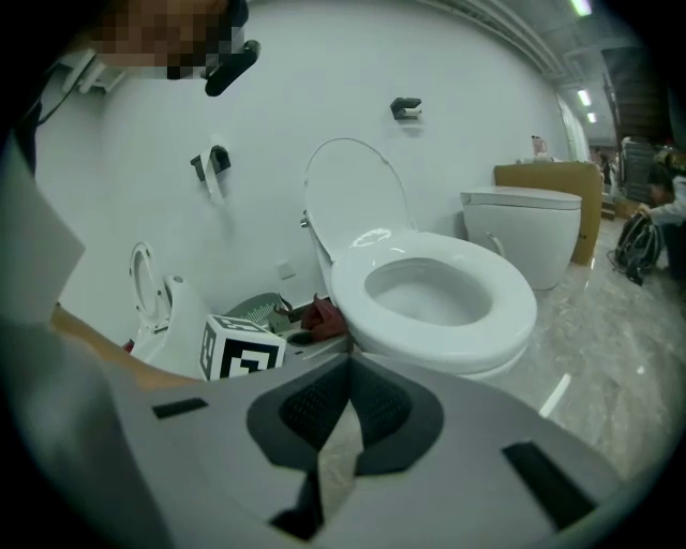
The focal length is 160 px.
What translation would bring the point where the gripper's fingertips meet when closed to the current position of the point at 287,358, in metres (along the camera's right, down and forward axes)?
(-0.065, 0.050, 0.068)

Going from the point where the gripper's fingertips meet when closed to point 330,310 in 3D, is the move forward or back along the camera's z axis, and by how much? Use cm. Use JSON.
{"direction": "forward", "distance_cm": 15.4}

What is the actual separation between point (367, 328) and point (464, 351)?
0.393 ft

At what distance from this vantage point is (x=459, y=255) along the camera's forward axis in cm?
33.5

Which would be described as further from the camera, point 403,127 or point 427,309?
point 403,127

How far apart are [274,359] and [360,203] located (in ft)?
1.726

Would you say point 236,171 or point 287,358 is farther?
point 236,171

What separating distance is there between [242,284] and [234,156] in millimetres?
742

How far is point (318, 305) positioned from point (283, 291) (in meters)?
0.779

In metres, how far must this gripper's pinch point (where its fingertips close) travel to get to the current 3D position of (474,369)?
0.144

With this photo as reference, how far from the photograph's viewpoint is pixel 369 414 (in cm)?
8.0

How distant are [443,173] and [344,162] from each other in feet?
2.674

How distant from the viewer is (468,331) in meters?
0.153

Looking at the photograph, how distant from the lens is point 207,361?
0.391 feet

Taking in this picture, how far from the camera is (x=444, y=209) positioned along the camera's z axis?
0.994 m

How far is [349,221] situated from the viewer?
539 millimetres

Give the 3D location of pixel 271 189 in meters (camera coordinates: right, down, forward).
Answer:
(-0.406, -0.448, 0.757)

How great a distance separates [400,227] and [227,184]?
0.907m

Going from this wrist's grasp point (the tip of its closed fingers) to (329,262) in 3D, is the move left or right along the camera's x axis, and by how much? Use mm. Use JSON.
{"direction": "left", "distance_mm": 56}

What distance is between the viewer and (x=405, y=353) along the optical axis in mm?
163

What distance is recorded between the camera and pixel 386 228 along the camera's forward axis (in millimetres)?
553

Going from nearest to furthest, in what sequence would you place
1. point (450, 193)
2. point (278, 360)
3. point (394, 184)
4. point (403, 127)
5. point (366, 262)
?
1. point (278, 360)
2. point (366, 262)
3. point (394, 184)
4. point (403, 127)
5. point (450, 193)

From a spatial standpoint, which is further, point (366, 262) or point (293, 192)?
point (293, 192)

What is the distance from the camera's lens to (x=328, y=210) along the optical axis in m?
0.525

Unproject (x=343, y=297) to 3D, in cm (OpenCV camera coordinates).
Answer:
(-0.9, 4.5, 30.0)

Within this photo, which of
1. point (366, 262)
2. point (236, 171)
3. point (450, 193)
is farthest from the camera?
point (450, 193)

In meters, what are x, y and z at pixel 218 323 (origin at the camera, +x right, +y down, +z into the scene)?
(-0.132, 0.051, 0.135)
